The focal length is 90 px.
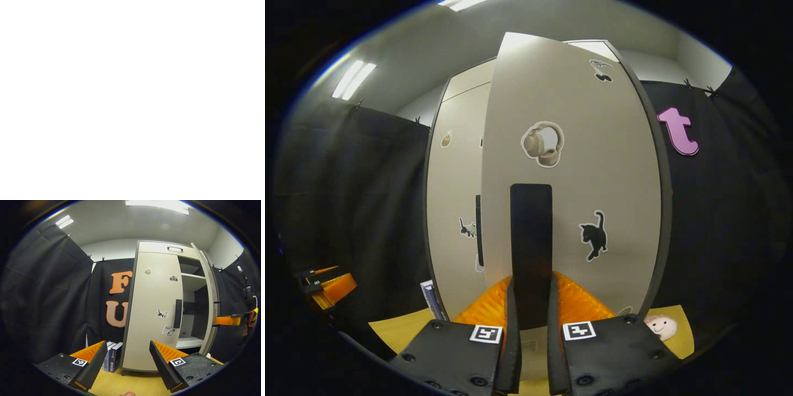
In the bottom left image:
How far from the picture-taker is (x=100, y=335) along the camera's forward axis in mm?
989

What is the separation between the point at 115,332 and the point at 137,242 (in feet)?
3.442

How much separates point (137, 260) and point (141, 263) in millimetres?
42

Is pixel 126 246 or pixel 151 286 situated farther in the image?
pixel 126 246

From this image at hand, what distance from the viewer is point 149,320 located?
0.396 m

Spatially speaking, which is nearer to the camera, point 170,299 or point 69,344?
point 170,299

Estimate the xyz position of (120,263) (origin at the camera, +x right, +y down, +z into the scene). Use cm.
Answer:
(-13.1, -52.8, 107.7)

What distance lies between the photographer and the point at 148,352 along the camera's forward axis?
36.0 centimetres

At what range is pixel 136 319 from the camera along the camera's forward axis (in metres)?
0.411

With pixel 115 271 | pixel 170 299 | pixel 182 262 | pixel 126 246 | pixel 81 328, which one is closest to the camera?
pixel 170 299

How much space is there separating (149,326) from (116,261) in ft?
3.463

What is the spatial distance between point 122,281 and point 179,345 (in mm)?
913

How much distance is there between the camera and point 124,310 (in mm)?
946

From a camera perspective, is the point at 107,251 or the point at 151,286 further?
the point at 107,251

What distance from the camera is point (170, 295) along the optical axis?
39.9 cm

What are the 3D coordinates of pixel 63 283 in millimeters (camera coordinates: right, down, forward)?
(-651, -169, 644)

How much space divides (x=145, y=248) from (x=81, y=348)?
1346mm

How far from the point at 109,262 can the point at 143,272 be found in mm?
861

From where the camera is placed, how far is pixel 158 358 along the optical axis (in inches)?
3.39

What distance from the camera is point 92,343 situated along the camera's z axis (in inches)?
36.45

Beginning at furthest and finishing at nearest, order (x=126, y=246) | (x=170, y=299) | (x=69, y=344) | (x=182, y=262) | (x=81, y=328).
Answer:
1. (x=126, y=246)
2. (x=81, y=328)
3. (x=69, y=344)
4. (x=182, y=262)
5. (x=170, y=299)

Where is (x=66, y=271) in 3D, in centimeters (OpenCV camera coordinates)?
(-63.4, -30.2, 65.2)

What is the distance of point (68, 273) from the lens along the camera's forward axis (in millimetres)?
696
